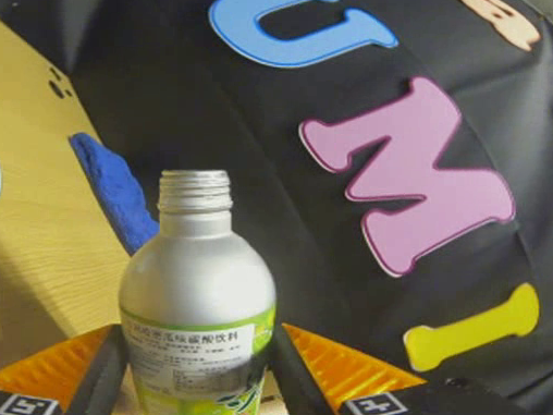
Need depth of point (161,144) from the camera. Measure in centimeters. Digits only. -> 56.4
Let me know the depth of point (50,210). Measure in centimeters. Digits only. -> 26.3
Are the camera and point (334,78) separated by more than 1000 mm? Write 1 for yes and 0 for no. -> 0
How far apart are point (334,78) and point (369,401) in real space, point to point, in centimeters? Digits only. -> 56.6
